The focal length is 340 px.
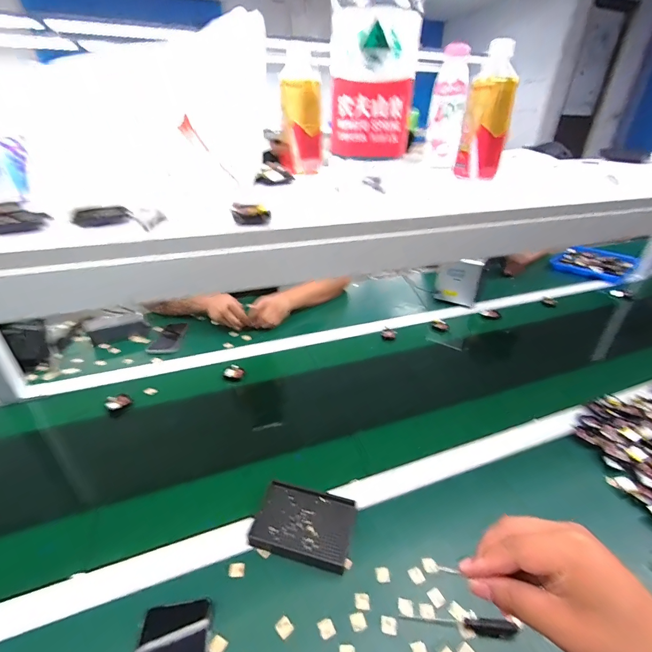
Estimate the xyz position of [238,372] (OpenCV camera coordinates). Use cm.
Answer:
(-20.4, 10.7, 79.5)

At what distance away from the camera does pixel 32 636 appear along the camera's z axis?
0.386 metres

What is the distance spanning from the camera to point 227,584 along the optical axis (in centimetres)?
43.1

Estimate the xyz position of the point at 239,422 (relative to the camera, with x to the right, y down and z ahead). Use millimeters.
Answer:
(-302, 337, 1187)

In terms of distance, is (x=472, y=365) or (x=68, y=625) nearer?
(x=68, y=625)

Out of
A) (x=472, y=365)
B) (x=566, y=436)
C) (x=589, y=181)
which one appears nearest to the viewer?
(x=566, y=436)

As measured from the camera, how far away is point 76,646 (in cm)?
37.9

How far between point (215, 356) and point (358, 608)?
1.894 ft

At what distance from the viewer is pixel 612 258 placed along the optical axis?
4.559 feet

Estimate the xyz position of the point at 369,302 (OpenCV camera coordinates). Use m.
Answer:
(0.153, -0.083, 1.214)

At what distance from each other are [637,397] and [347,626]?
0.714 meters

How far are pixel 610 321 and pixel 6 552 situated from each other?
175.7 cm

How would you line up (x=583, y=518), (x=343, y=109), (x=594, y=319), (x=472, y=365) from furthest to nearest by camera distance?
(x=472, y=365) > (x=594, y=319) > (x=583, y=518) > (x=343, y=109)

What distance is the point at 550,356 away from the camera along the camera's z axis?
1511mm

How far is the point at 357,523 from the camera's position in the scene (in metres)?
0.493

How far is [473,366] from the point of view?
1619 millimetres

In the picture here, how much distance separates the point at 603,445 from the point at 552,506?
17.6 centimetres

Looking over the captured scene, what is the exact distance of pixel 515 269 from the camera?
1.345 metres

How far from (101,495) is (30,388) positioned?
0.362 metres

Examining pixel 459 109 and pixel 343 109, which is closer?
pixel 343 109

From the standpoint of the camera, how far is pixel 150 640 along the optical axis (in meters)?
0.375

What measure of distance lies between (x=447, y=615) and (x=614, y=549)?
0.892 ft

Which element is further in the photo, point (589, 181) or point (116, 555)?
point (589, 181)
